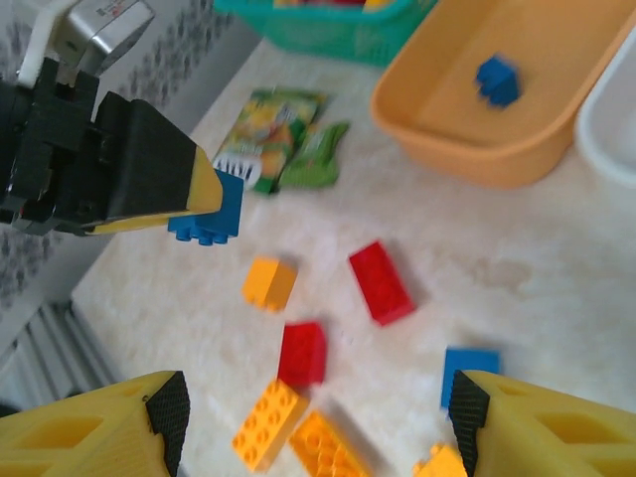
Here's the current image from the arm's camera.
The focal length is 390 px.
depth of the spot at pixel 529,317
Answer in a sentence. From the viewpoint of this photo, the spot at pixel 529,317 is 26.3cm away.
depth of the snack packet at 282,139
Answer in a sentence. From the viewpoint of this photo, the snack packet at 282,139 is 45.5cm away.
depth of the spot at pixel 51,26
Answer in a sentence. From the viewpoint of this photo, the spot at pixel 51,26 is 18.0cm away.
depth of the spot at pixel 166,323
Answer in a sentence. From the viewpoint of this photo, the spot at pixel 166,323 is 44.2cm away.
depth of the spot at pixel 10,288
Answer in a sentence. From the viewpoint of this photo, the spot at pixel 10,288 is 56.8cm away.
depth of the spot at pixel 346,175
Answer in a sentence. From the viewpoint of this photo, the spot at pixel 346,175 is 40.9cm away.
